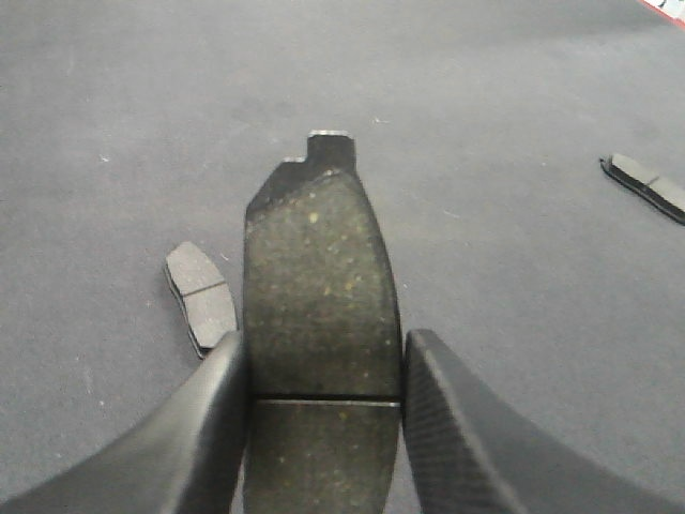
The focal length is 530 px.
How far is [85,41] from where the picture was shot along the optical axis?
0.621m

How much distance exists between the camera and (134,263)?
0.404 m

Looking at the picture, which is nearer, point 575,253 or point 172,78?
point 575,253

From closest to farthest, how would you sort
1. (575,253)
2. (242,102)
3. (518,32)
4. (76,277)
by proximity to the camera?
(76,277), (575,253), (242,102), (518,32)

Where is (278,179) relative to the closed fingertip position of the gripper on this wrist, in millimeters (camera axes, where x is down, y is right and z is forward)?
(-46, -14, 35)

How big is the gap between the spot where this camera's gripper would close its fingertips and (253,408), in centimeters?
2.7

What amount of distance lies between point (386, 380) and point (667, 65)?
2.725 feet

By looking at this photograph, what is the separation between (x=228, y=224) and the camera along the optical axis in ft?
1.453

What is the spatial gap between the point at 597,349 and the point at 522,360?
0.207 feet

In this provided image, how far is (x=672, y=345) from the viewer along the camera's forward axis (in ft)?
1.343

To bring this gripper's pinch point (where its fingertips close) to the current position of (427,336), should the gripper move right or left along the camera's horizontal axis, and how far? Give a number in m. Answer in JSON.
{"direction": "right", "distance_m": 0.021}

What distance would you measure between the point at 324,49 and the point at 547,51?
1.040 ft

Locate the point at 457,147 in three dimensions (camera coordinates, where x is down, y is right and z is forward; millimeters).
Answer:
(-92, 137, 556)

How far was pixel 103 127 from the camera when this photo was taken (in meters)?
0.513

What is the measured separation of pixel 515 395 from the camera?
0.365 m

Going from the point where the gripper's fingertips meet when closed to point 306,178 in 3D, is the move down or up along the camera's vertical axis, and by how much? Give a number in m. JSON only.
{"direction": "up", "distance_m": 0.046}

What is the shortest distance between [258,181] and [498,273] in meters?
0.225

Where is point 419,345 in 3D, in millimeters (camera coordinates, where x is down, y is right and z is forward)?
(24, 20, 113)

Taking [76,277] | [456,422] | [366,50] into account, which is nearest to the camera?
[456,422]

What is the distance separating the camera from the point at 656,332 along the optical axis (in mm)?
416

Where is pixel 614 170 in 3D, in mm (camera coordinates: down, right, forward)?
(-66, 295, 544)

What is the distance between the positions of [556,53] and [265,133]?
0.456 metres

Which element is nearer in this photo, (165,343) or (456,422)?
(456,422)

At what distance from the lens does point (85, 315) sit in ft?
1.210

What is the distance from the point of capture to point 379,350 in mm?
116

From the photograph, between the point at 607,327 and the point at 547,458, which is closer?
the point at 547,458
